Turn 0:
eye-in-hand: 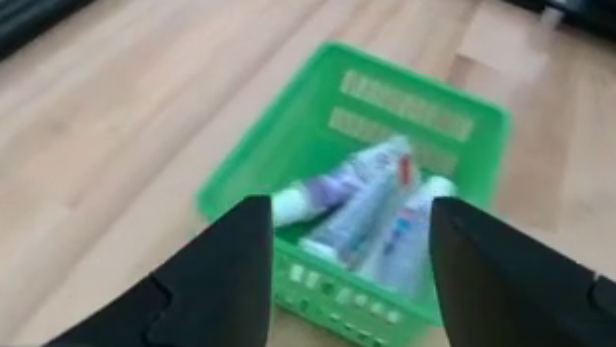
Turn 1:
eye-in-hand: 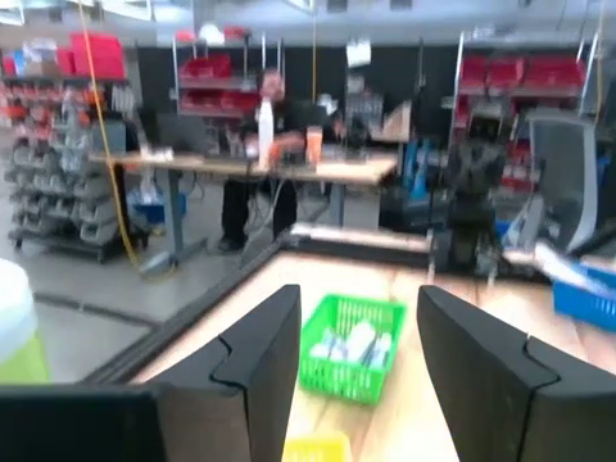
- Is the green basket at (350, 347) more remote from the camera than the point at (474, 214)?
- No
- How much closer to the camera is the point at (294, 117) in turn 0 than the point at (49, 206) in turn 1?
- 2.737 m
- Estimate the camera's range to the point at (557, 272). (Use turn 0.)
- ~0.077 m
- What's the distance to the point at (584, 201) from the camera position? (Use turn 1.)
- ~1.654 m
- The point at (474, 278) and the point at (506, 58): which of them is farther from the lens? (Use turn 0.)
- The point at (506, 58)
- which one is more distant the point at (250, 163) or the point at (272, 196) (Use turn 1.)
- The point at (272, 196)
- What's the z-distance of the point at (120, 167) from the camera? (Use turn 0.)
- ~0.343 m
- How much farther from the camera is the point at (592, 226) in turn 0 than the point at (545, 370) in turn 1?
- 0.320 m
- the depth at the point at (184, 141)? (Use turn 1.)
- ~2.640 m
